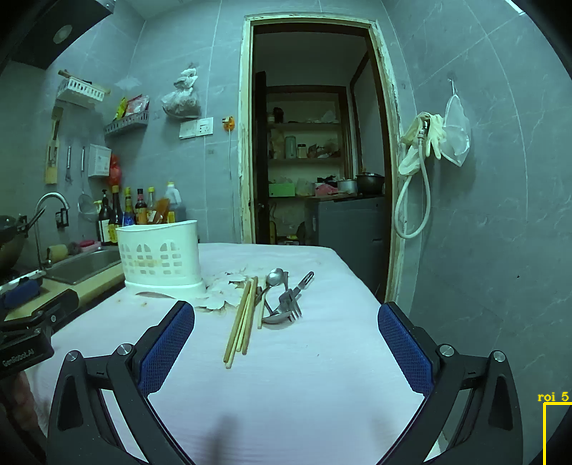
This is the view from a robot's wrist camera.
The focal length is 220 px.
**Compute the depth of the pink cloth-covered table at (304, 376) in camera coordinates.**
17.8 centimetres, roughly.

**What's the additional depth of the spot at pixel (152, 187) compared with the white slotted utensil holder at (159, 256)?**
About 57.7 centimetres.

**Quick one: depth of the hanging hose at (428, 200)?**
Around 76.9 centimetres.

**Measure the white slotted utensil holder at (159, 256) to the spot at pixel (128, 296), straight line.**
I get 12.1 centimetres.

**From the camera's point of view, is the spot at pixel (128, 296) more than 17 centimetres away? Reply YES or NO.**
YES.

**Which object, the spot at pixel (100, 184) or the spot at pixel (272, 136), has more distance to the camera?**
That's the spot at pixel (272, 136).

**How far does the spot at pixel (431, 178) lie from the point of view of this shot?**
That's 78.8 centimetres.

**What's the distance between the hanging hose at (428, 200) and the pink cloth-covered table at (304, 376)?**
Roughly 88.1 centimetres.

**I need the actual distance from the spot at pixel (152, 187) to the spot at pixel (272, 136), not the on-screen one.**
They're about 149.8 centimetres apart.

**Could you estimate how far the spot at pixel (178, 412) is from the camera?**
It's 12.2 centimetres away.

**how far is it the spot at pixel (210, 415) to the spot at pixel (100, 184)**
My estimate is 117.3 centimetres.

